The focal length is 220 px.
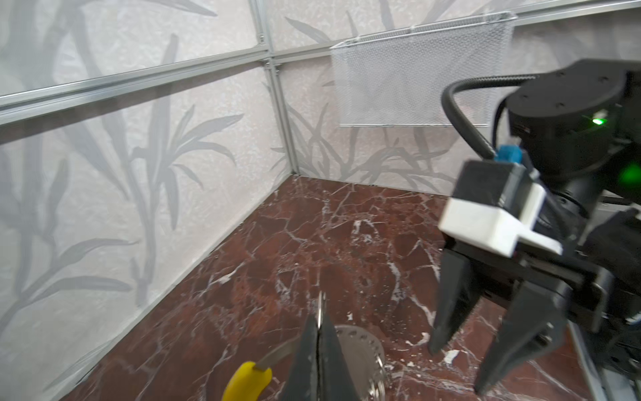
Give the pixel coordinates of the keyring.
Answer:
(367,347)

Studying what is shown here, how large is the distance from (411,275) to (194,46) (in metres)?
0.679

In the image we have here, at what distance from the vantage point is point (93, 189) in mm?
407

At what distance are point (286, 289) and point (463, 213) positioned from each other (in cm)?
40.3

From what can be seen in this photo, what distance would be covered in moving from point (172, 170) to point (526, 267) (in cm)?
62.0

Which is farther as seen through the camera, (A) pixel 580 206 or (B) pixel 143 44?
(B) pixel 143 44

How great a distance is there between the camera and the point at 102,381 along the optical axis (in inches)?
14.99

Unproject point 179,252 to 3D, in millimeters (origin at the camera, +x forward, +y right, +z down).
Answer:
(560, -350, 123)

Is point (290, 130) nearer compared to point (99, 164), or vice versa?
point (99, 164)

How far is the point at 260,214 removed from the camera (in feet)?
2.264

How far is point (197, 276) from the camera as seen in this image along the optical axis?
532 millimetres

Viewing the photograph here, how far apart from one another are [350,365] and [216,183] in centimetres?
52.5

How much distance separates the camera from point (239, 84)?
0.652 metres

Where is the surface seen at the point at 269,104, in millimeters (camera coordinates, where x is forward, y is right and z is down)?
(766, -172, -304)

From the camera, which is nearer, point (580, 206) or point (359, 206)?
point (580, 206)

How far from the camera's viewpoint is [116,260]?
450mm

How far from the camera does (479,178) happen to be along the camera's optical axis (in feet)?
0.431

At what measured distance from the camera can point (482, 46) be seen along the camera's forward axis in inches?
17.98
